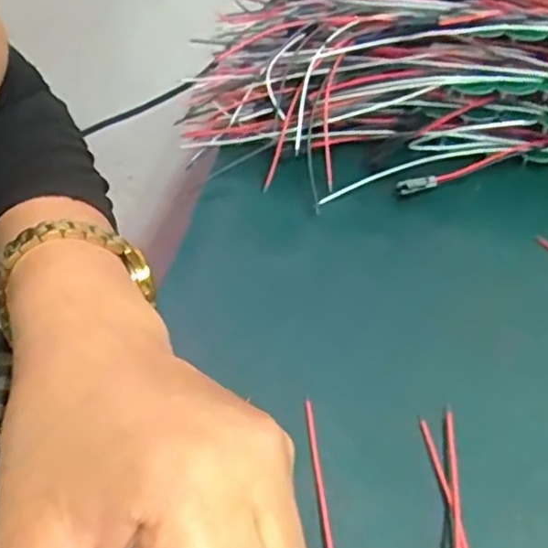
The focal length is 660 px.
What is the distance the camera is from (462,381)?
0.829 ft

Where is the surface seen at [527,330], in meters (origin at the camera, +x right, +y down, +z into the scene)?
(0.099, 0.023, 0.270)

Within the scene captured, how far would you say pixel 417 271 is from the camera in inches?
11.64

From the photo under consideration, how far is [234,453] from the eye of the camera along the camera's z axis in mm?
149

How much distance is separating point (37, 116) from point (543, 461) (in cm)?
26.1

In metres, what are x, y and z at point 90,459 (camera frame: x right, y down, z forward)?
(-0.043, 0.044, 0.149)

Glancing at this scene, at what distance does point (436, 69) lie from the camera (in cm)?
31.9

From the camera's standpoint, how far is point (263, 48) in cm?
35.9

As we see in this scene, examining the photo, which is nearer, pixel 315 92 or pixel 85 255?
pixel 85 255

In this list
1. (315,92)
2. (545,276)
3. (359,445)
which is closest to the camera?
(359,445)

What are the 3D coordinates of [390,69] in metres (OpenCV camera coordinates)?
(0.055, -0.098, 0.327)

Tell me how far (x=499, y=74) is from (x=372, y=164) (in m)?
0.067

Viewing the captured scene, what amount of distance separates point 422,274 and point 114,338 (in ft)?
0.498

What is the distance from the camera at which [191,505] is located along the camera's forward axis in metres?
0.140

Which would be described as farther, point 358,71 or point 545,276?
point 358,71

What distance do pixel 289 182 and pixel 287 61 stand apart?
0.064m

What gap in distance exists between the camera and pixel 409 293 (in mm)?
287

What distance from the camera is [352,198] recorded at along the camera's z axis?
1.056ft

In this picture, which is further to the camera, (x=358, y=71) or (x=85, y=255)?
(x=358, y=71)

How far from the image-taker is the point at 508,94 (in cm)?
31.7

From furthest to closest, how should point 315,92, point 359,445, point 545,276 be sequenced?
point 315,92, point 545,276, point 359,445

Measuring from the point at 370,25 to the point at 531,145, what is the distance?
0.319 feet

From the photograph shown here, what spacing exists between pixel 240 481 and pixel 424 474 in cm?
9.5
